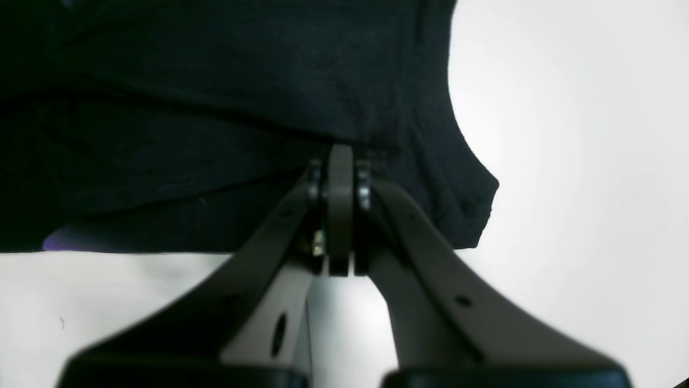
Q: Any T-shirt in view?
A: Yes
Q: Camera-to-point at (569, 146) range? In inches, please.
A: 7.8 inches
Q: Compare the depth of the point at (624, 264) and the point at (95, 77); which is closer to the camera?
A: The point at (95, 77)
